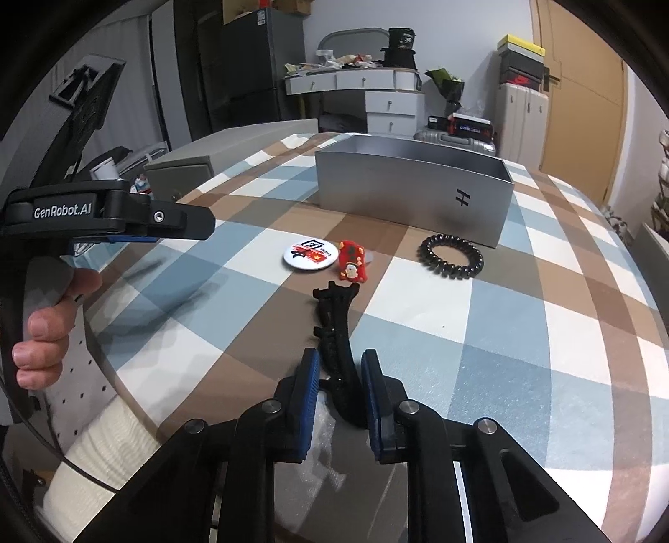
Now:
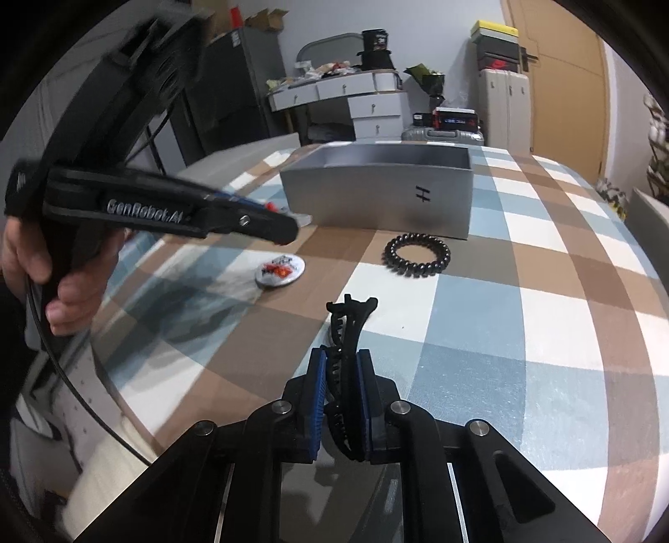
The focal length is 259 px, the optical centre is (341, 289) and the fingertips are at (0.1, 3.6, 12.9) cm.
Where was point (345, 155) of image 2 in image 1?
[376, 146]
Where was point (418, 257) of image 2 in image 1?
[454, 259]
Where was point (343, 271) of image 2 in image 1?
[378, 263]
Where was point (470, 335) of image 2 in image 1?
[503, 340]
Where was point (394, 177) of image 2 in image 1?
[434, 176]
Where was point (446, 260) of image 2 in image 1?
[480, 265]
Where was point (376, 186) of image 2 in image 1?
[417, 182]
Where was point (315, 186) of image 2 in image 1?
[351, 172]
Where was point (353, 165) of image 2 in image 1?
[391, 156]
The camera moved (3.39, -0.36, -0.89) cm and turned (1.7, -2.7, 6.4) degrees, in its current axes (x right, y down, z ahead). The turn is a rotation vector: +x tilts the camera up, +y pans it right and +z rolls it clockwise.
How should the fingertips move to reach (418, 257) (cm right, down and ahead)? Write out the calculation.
Match in image 1: (454, 259)
Lens distortion: too large to triangulate
Depth ≈ 20.0 cm
Right of the camera ≈ 6.2 cm
Down from the camera ≈ -2.6 cm
Offset = (right, down, depth) − fingertips = (6.2, -2.6, 20.0) − (0.1, 3.6, 12.9) = (6.1, -6.2, 7.1) cm
Is that point where the fingertips would close? no
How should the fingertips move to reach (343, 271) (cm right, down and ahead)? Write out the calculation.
Match in image 1: (378, 263)
Lens distortion: small
Corrected for the turn = (378, 263) rotated by (-1.7, 2.7, -6.4) degrees = (388, 266)
Shift in x = 388 − 343 = 45 px
Pixels from centre = 388 − 341 = 47 px
Depth = (focal length × move right − pixels from centre × move ahead) ÷ shift = (259 × 3.39 − 47 × (-0.89)) ÷ 45 = (878.01 − (-41.83)) ÷ 45 = 919.84 ÷ 45 = 20.4 cm
Right of the camera = (x − centre x) × depth ÷ focal length = (343 − 341) × 20.4 ÷ 259 = 0.2 cm
Down from the camera = (y − centre y) × depth ÷ focal length = (271 − 289) × 20.4 ÷ 259 = -1.4 cm
Offset = (right, down, depth) − fingertips = (0.2, -1.4, 20.4) − (0.1, 3.6, 12.9) = (0.1, -5.0, 7.5) cm
Is that point where the fingertips would close? no
